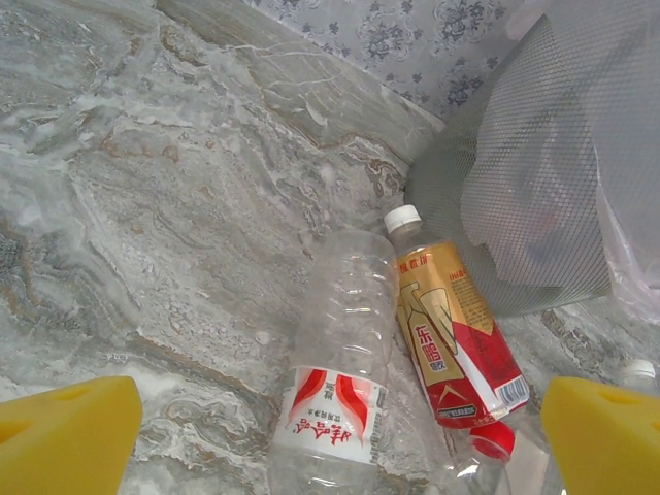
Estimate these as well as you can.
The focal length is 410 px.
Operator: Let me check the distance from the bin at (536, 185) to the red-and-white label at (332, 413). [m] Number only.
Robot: 0.189
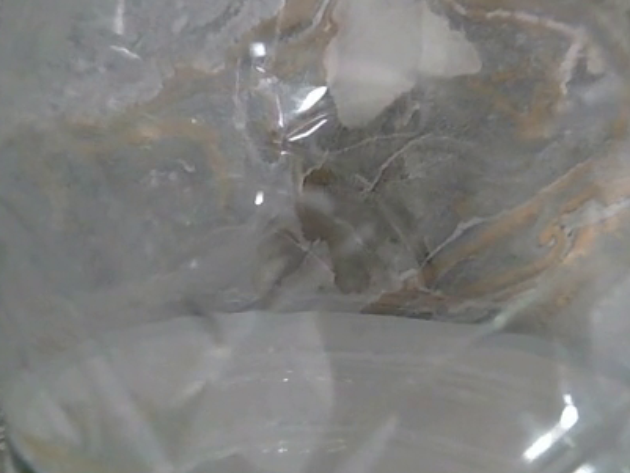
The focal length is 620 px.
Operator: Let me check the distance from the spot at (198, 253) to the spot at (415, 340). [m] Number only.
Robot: 0.034
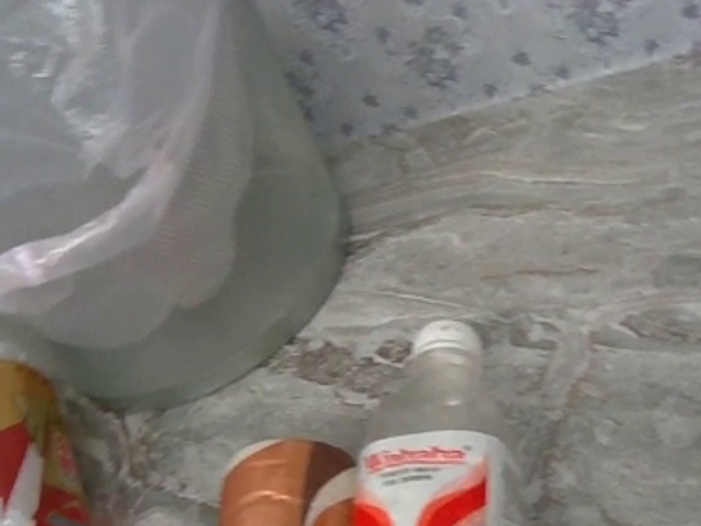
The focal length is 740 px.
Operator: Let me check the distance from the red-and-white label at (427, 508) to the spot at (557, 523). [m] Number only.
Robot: 0.073
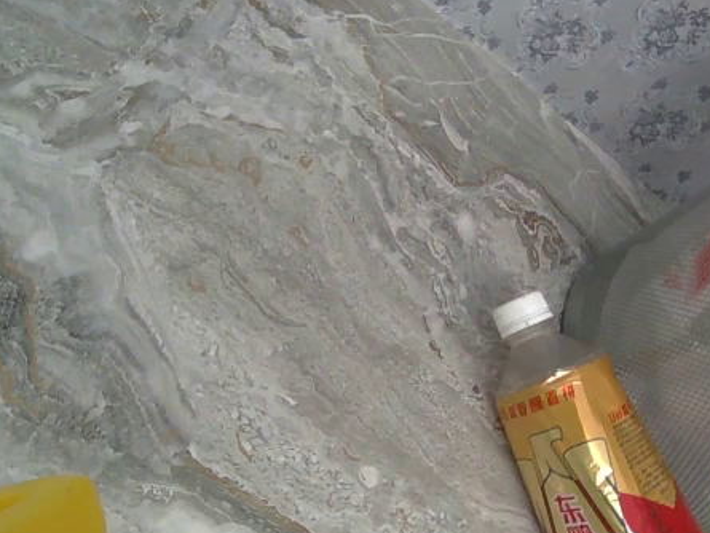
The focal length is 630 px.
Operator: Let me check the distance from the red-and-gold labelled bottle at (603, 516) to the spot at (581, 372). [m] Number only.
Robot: 0.069
